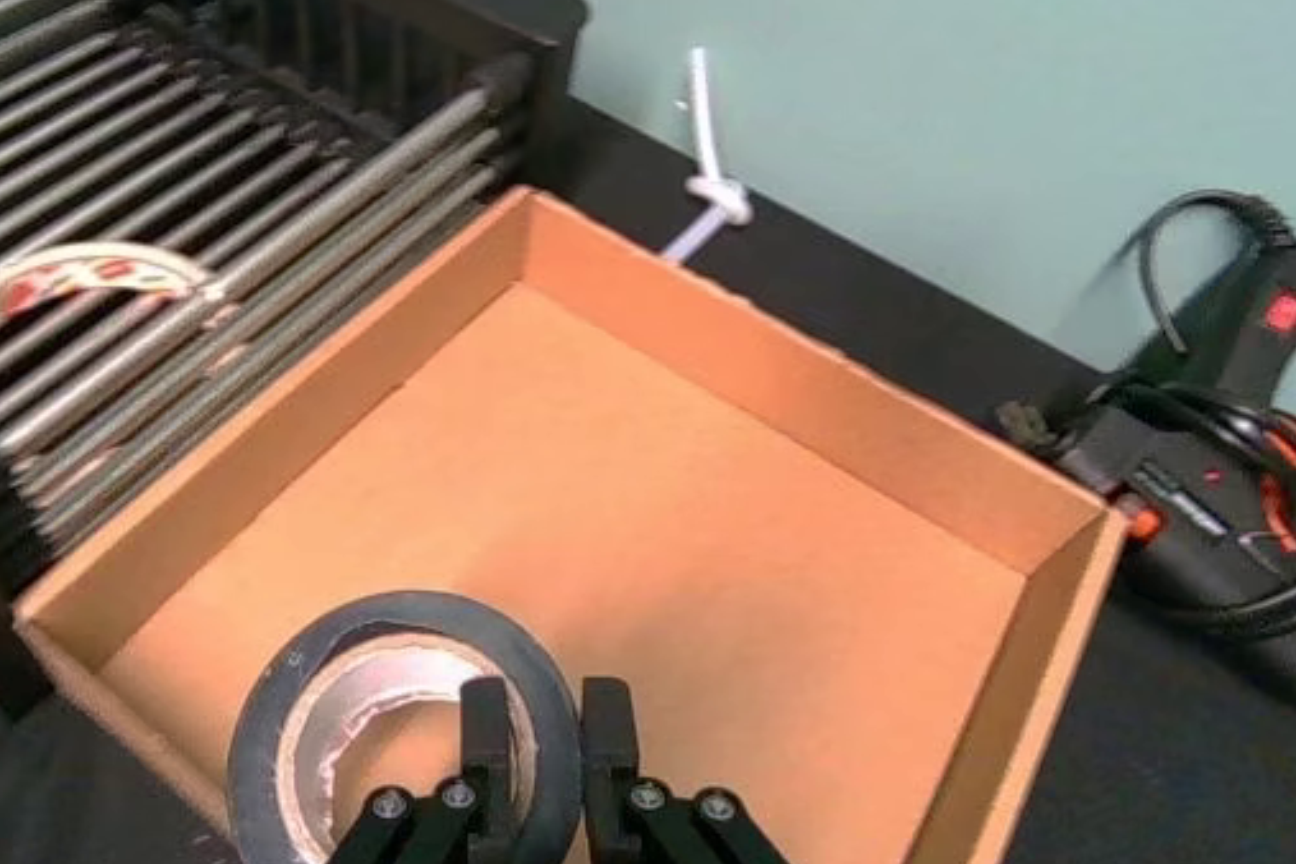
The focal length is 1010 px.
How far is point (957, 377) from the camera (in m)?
0.34
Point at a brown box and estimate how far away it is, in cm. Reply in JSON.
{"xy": [842, 594], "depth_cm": 28.6}
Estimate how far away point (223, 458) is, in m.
0.26
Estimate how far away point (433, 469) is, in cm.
30.3
